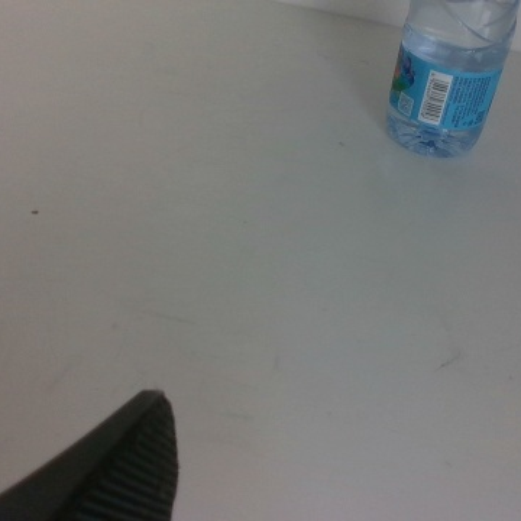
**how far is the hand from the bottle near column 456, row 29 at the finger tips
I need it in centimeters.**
31.2 cm

